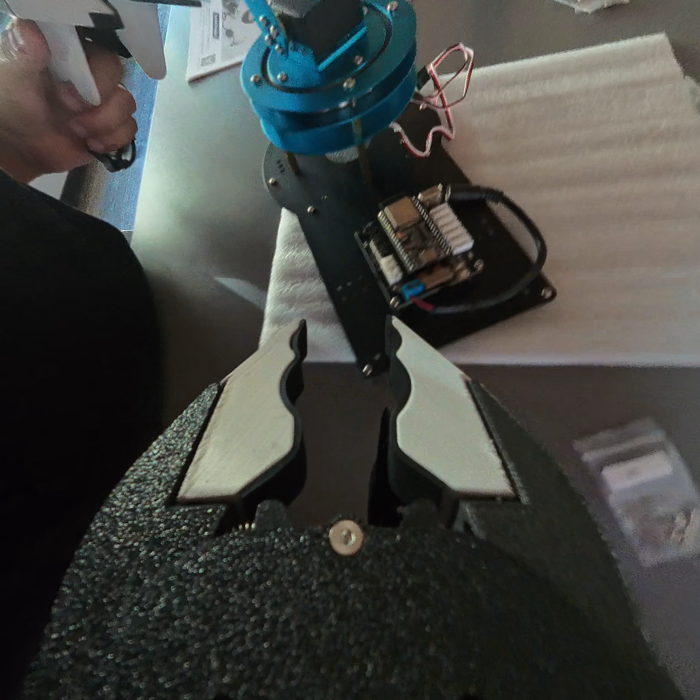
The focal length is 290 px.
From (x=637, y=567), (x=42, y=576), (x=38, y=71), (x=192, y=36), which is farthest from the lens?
(x=192, y=36)

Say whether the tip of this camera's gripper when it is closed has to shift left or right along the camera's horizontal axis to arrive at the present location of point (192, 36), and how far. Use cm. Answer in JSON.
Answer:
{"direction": "left", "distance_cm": 21.6}

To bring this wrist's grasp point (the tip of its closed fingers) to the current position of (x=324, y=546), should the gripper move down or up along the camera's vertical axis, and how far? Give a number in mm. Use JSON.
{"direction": "down", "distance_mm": 49}

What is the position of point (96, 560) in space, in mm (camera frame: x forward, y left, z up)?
(52, 45, -37)

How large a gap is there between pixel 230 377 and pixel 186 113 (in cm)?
41.5

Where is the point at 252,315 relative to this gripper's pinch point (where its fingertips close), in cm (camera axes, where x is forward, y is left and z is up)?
(8.5, 7.8, 1.3)

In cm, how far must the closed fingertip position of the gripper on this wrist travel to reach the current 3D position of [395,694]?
13.0

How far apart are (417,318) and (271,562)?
0.167 m

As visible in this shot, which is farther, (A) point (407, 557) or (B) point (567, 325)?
(B) point (567, 325)

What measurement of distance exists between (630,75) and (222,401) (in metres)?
0.378

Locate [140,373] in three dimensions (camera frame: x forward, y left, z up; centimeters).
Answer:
(23.4, 16.6, -1.9)

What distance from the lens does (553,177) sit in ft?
0.712

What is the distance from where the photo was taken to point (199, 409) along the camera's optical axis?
0.272 ft

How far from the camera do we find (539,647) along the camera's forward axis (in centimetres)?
4.0

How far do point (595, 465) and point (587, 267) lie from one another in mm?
122

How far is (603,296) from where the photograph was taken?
7.21 inches

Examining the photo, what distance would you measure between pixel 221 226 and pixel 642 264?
32.6 cm

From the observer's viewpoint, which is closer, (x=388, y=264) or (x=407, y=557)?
(x=407, y=557)

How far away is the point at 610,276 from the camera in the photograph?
186 millimetres

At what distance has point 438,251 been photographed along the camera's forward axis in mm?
174

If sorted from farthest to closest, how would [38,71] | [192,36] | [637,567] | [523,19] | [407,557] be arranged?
[192,36] > [523,19] > [38,71] > [637,567] > [407,557]

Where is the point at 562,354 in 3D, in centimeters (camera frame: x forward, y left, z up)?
(17.8, -12.9, -0.3)

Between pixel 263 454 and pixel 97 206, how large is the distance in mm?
2091

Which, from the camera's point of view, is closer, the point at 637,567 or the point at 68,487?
the point at 637,567

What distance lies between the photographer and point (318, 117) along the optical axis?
0.610 ft

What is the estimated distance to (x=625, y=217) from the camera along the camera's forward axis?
0.196 metres

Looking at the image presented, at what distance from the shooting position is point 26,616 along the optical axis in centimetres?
16.5
